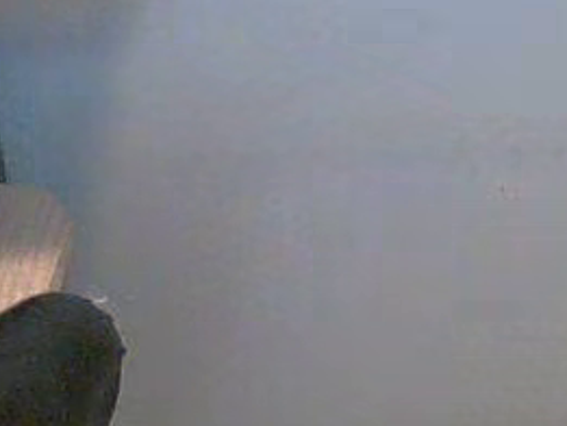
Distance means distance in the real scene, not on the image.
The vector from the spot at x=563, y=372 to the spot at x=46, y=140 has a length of 13.9 inches.
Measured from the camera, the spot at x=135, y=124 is 18.8 inches away.
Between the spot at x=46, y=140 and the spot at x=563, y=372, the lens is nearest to the spot at x=46, y=140.
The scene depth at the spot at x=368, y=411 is 22.4 inches.
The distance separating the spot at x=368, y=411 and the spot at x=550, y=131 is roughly 8.4 inches.
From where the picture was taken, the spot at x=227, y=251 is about 20.2 inches away.
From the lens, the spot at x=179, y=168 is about 19.3 inches away.
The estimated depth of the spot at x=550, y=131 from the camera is 19.7 inches.
